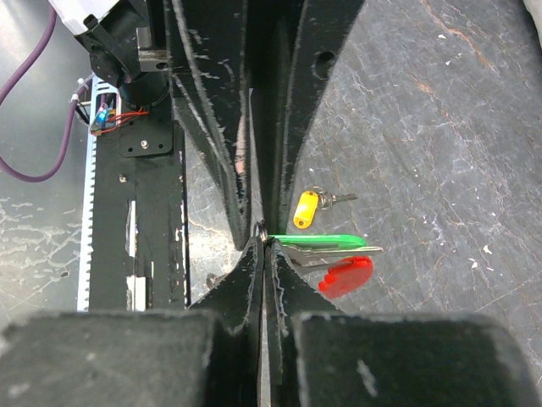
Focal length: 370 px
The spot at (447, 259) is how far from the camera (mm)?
425 millimetres.
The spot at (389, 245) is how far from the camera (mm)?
433 millimetres.
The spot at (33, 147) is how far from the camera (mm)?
488 millimetres.
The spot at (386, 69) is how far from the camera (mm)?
515 millimetres.
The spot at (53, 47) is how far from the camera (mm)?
544 millimetres.
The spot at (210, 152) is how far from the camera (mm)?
165 millimetres.
